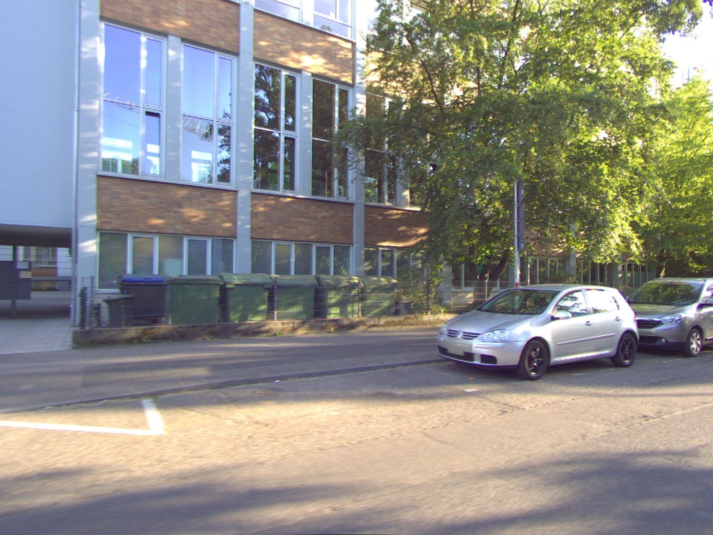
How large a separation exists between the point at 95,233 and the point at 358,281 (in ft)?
25.6

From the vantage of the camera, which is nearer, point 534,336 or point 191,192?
point 534,336

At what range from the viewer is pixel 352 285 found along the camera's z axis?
1247 cm

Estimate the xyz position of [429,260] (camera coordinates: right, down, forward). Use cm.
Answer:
(263, -25, 1591)

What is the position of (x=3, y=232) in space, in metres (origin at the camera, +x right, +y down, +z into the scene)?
(-12.99, -1.25, 15.90)

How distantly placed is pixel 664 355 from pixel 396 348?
5649 millimetres

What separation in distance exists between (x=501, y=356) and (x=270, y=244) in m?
10.5

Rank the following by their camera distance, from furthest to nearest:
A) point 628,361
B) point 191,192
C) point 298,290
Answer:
point 191,192, point 298,290, point 628,361

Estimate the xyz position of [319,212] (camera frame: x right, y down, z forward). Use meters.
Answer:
(-1.40, -1.98, 16.43)

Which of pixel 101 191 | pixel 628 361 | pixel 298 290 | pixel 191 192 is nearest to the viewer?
pixel 628 361

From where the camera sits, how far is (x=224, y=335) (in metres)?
10.4

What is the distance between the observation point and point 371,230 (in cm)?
1759

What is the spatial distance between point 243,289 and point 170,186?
5.04 meters

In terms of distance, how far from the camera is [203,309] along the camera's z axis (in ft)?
34.1

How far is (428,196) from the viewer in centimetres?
1605

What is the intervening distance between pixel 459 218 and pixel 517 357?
662cm

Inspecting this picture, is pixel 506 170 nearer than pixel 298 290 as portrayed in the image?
Yes

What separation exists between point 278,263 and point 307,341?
6.46 meters

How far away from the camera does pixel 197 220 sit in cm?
1408

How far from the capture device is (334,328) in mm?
11935

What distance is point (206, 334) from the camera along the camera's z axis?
1018cm

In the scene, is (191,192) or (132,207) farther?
(191,192)

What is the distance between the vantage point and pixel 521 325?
6.95 meters
